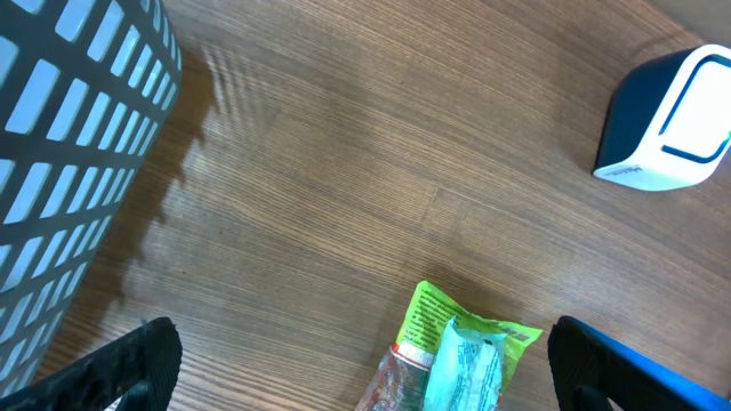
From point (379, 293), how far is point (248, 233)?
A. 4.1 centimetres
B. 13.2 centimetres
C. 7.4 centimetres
B
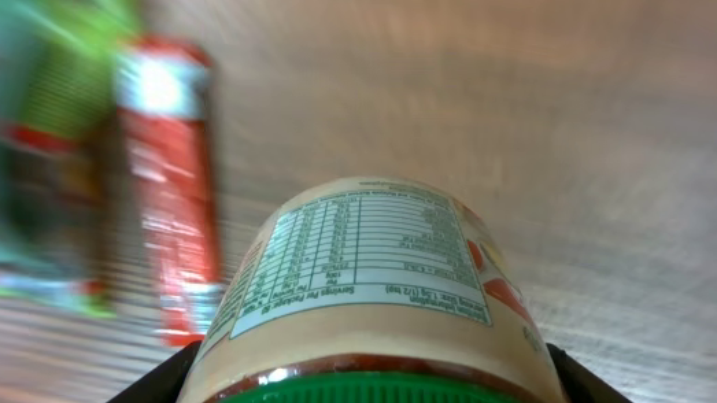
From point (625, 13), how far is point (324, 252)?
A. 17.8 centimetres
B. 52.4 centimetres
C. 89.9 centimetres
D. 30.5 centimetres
A
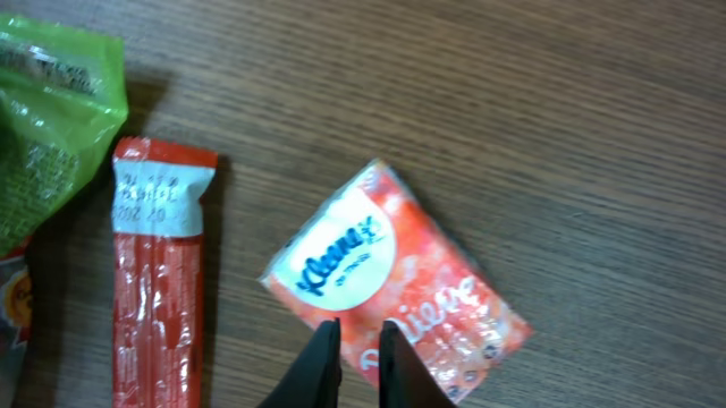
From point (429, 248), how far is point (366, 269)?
2.0 centimetres
